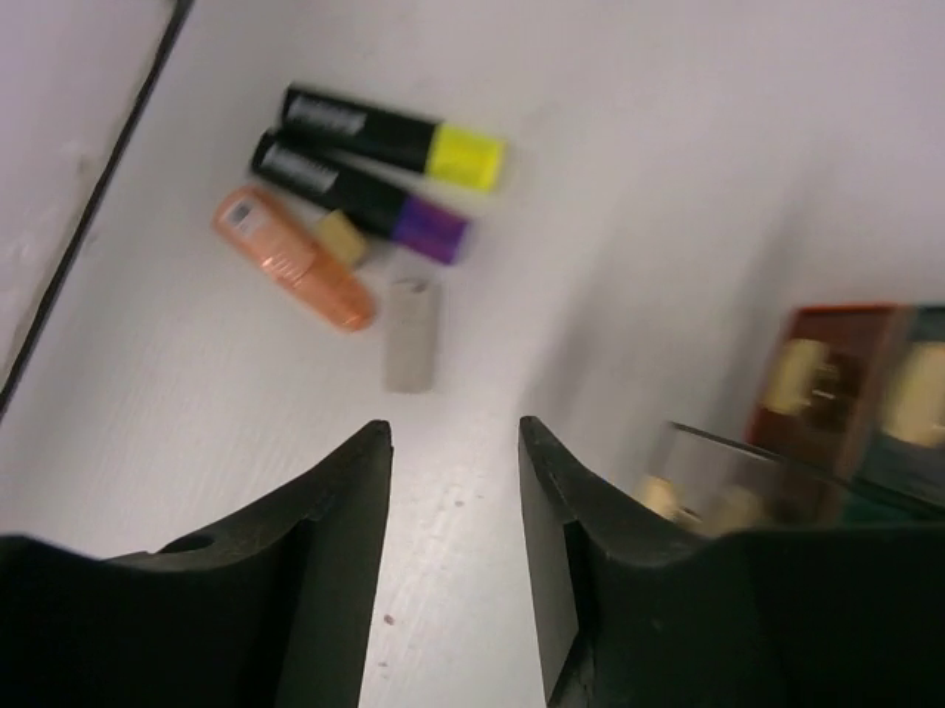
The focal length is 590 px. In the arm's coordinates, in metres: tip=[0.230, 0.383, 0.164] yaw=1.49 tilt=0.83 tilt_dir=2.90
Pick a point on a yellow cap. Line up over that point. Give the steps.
Yellow cap: at (464, 158)
Where the gripper would land: (418, 382)
Offset right in the image ≈ 0.023 m
Offset up in the image ≈ 0.107 m
Image right, in the arm's axes = (cos(yaw), sin(yaw)) = (cos(1.49), sin(1.49)) = (0.081, 0.997)
Image up, in the arm's axes = (-sin(yaw), cos(yaw)) = (-0.997, 0.081)
Move = offset right · image right + offset up · image up = 0.023 · (0.081, 0.997) + 0.107 · (-0.997, 0.081) = (-0.105, 0.032) m
Goal = tip + move = (0.230, 0.383) + (-0.105, 0.032) = (0.125, 0.415) m
Length of the move = √((-0.105)² + 0.032²) = 0.110 m
Lined up before moving (within 0.02 m)? 0.110 ≥ 0.02, so no
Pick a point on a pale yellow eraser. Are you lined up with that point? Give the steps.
Pale yellow eraser: at (335, 232)
Where the gripper would land: (418, 382)
Offset right in the image ≈ -0.037 m
Offset up in the image ≈ 0.069 m
Image right, in the arm's axes = (cos(yaw), sin(yaw)) = (cos(1.49), sin(1.49)) = (0.081, 0.997)
Image up, in the arm's axes = (-sin(yaw), cos(yaw)) = (-0.997, 0.081)
Move = offset right · image right + offset up · image up = -0.037 · (0.081, 0.997) + 0.069 · (-0.997, 0.081) = (-0.072, -0.031) m
Goal = tip + move = (0.230, 0.383) + (-0.072, -0.031) = (0.158, 0.352) m
Length of the move = √((-0.072)² + (-0.031)²) = 0.078 m
Lined up (within 0.02 m)? 0.078 ≥ 0.02, so no
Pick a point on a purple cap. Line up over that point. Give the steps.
Purple cap: at (428, 229)
Where the gripper would land: (418, 382)
Offset right in the image ≈ 0.006 m
Offset up in the image ≈ 0.074 m
Image right, in the arm's axes = (cos(yaw), sin(yaw)) = (cos(1.49), sin(1.49)) = (0.081, 0.997)
Image up, in the arm's axes = (-sin(yaw), cos(yaw)) = (-0.997, 0.081)
Move = offset right · image right + offset up · image up = 0.006 · (0.081, 0.997) + 0.074 · (-0.997, 0.081) = (-0.073, 0.012) m
Goal = tip + move = (0.230, 0.383) + (-0.073, 0.012) = (0.157, 0.395) m
Length of the move = √((-0.073)² + 0.012²) = 0.074 m
Lined up before moving (within 0.02 m)? 0.074 ≥ 0.02, so no
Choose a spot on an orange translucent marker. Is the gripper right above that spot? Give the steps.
Orange translucent marker: at (251, 217)
Where the gripper would land: (418, 382)
Offset right in the image ≈ -0.075 m
Offset up in the image ≈ 0.079 m
Image right, in the arm's axes = (cos(yaw), sin(yaw)) = (cos(1.49), sin(1.49)) = (0.081, 0.997)
Image up, in the arm's axes = (-sin(yaw), cos(yaw)) = (-0.997, 0.081)
Move = offset right · image right + offset up · image up = -0.075 · (0.081, 0.997) + 0.079 · (-0.997, 0.081) = (-0.085, -0.068) m
Goal = tip + move = (0.230, 0.383) + (-0.085, -0.068) = (0.145, 0.315) m
Length of the move = √((-0.085)² + (-0.068)²) = 0.109 m
Lined up (within 0.02 m)? 0.109 ≥ 0.02, so no
